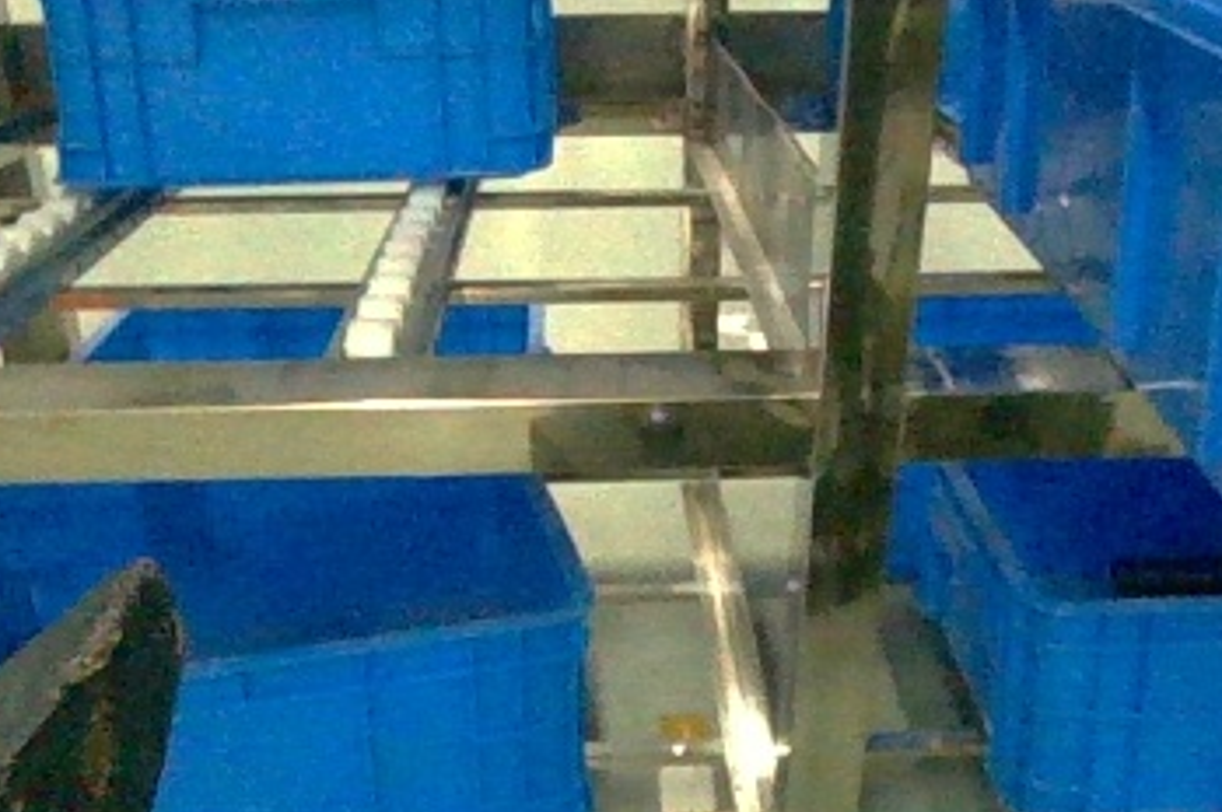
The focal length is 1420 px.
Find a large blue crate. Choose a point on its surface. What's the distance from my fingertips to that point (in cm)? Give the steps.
Where the fingertips would meet: pixel (775, 619), depth ≈ 10.0 cm
Large blue crate: pixel (306, 43), depth ≈ 86.1 cm
Ahead = object depth - fingertip depth = 86.1 - 10.0 = 76.1 cm
Right of the fingertips ≈ -21.9 cm
Down from the fingertips ≈ -17.9 cm
Total distance = √(ahead² + right² + down²) = √(76.1² + (-21.9)² + (-17.9)²) = 81.2 cm
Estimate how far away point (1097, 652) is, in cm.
85.3
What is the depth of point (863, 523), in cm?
64.3
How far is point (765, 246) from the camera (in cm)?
86.2
